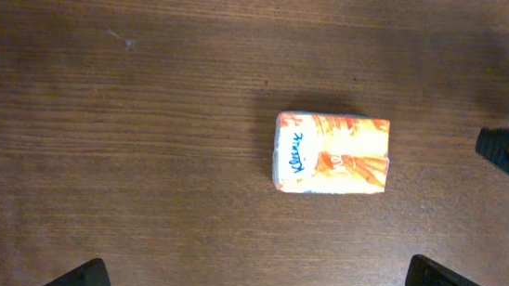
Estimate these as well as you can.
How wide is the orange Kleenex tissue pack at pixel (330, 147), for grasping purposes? 5.2 centimeters
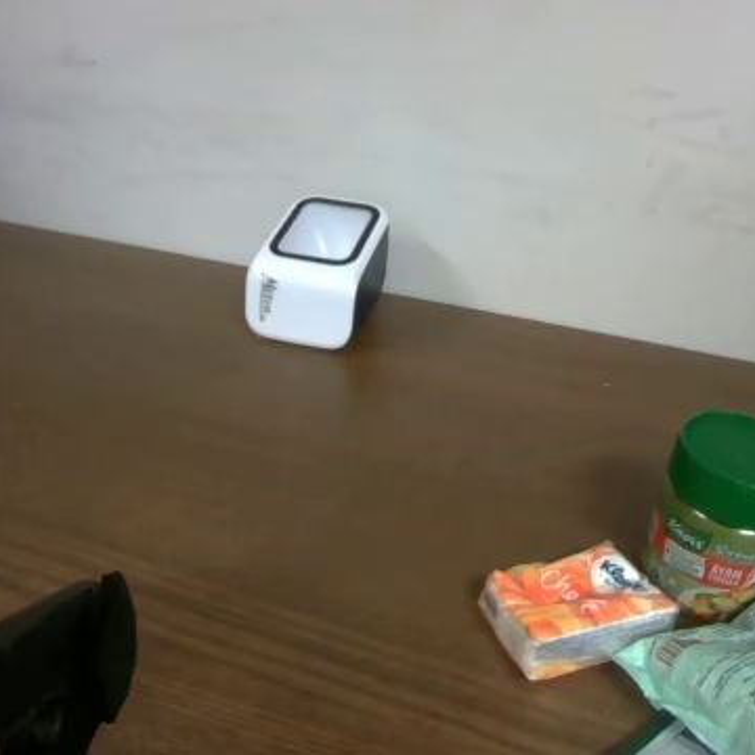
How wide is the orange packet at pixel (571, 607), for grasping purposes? 4.7 centimeters
